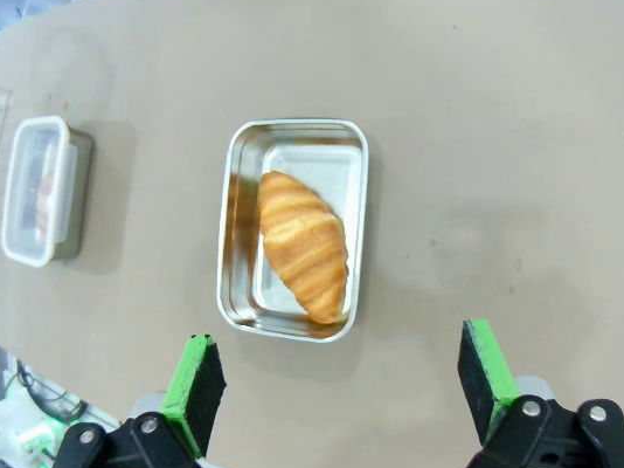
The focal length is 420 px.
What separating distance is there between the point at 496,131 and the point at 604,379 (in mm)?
250

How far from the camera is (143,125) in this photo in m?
0.470

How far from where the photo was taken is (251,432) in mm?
415

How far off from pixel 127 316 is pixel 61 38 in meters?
0.457

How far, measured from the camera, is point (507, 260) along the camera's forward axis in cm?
33.9

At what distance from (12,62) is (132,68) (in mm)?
364

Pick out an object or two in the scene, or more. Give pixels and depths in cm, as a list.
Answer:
- lidded container [40,190]: 53.0 cm
- open container [335,171]: 39.0 cm

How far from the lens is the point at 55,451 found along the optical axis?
0.690 meters

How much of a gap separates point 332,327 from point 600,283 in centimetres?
24.4

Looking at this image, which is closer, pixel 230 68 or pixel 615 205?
pixel 615 205

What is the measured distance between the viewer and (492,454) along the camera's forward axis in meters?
0.071

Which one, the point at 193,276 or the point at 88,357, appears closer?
the point at 193,276

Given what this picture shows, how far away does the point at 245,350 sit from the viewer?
418mm

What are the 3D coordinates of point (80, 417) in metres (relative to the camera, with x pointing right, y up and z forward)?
(-0.455, -0.352, 0.684)

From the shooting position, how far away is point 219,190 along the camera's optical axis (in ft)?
1.416

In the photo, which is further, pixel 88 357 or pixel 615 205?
pixel 88 357

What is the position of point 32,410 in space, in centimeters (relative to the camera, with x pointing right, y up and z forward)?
(-59.6, -36.6, 70.1)

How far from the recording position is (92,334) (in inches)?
19.45
